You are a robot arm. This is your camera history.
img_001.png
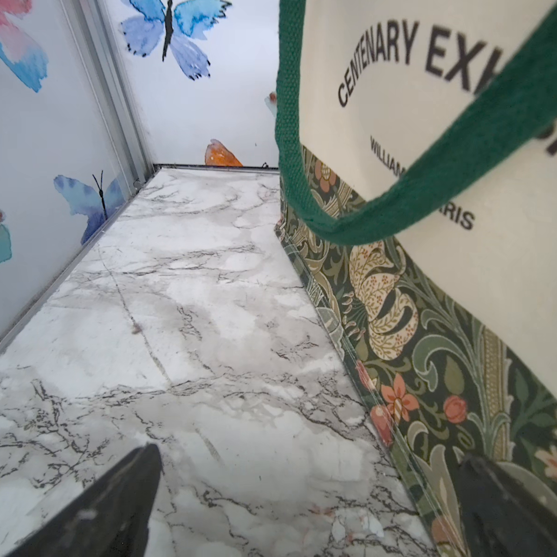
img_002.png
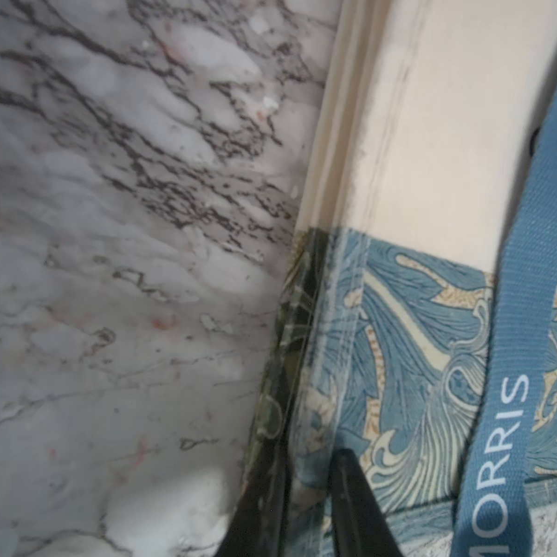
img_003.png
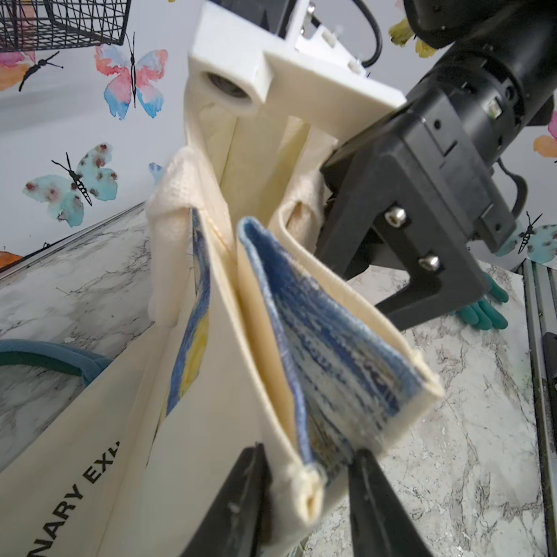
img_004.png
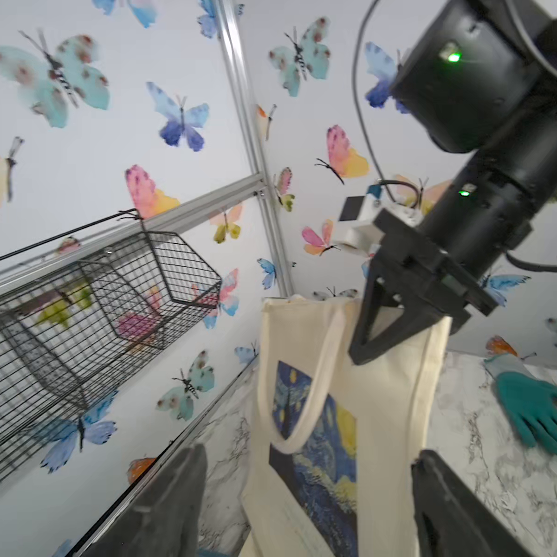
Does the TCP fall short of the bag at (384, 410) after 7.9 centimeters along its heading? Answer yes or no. Yes.
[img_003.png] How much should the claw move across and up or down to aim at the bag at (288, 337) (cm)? left by 0.5 / up by 3.4
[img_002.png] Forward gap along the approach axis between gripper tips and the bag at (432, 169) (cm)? 3.7
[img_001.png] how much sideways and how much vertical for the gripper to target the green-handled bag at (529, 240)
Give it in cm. right by 6.5 / up by 5.8
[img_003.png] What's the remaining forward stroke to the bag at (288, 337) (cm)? 1.3
